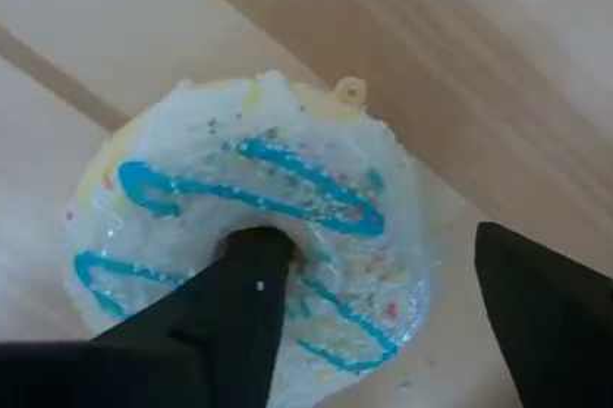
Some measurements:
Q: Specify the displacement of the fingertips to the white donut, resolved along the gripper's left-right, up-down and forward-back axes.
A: 2.5 cm to the left; 2.8 cm up; 1.7 cm back.
